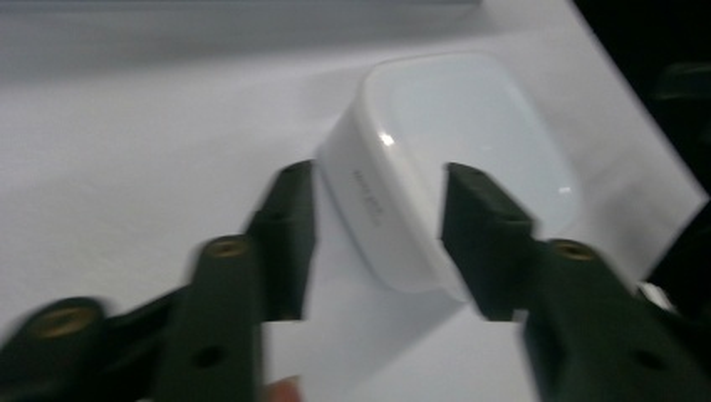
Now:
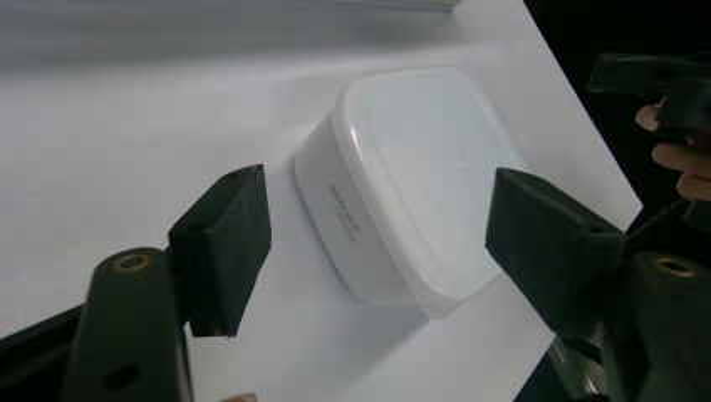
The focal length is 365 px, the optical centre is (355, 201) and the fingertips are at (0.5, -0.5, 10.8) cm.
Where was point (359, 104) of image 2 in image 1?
[381, 94]
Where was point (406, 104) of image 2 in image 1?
[429, 92]
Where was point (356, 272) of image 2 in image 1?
[383, 257]
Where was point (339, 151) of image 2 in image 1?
[362, 141]
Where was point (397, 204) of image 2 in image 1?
[420, 188]
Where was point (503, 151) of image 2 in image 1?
[532, 134]
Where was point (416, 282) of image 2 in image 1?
[440, 265]
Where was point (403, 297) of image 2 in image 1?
[428, 282]
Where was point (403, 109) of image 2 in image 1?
[426, 97]
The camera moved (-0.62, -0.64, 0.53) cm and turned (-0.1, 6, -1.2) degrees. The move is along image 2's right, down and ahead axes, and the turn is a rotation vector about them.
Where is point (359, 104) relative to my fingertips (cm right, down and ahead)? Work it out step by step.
In image 1: (381, 94)
Lens distortion: small
Without the rotation = (381, 94) rotated by (0.1, -6, 1.2) degrees = (345, 94)
Disparity in x = 345 − 359 = -14 px
Pixels from centre = 345 − 355 = -10 px
Depth = (focal length × move right − pixels from centre × move ahead) ÷ disparity = (365 × (-0.62) − (-10) × 0.53) ÷ (-14) = (-226.3 − (-5.3)) ÷ (-14) = -221 ÷ (-14) = 15.8 cm
Right of the camera = (x − centre x) × depth ÷ focal length = (359 − 355) × 15.8 ÷ 365 = 0.2 cm
Down from the camera = (y − centre y) × depth ÷ focal length = (104 − 201) × 15.8 ÷ 365 = -4.2 cm
Offset = (right, down, depth) − fingertips = (0.2, -4.2, 15.8) − (0.5, -0.5, 10.8) = (-0.3, -3.7, 5.0) cm
Between the fingers? no
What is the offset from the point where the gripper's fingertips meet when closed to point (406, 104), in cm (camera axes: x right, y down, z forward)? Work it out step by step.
In image 1: (429, 92)
Lens distortion: small
Without the rotation = (429, 92) rotated by (0.1, -6, 1.2) degrees = (392, 94)
Disparity in x = 392 − 406 = -14 px
Pixels from centre = 392 − 355 = 37 px
Depth = (focal length × move right − pixels from centre × move ahead) ÷ disparity = (365 × (-0.62) − 37 × 0.53) ÷ (-14) = (-226.3 − 19.61) ÷ (-14) = -245.91 ÷ (-14) = 17.6 cm
Right of the camera = (x − centre x) × depth ÷ focal length = (406 − 355) × 17.6 ÷ 365 = 2.5 cm
Down from the camera = (y − centre y) × depth ÷ focal length = (104 − 201) × 17.6 ÷ 365 = -4.7 cm
Offset = (right, down, depth) − fingertips = (2.5, -4.7, 17.6) − (0.5, -0.5, 10.8) = (2.0, -4.2, 6.8) cm
Between the fingers? no
